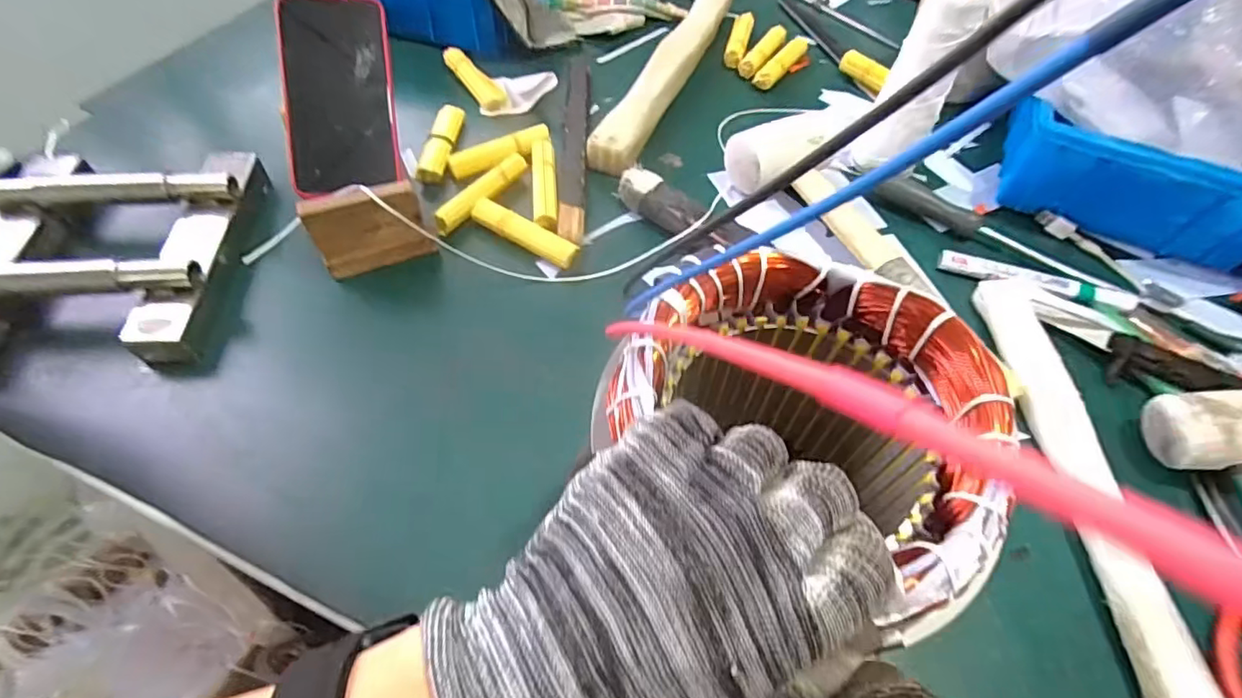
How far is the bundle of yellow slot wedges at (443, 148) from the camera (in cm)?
53.9
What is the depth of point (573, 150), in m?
0.525
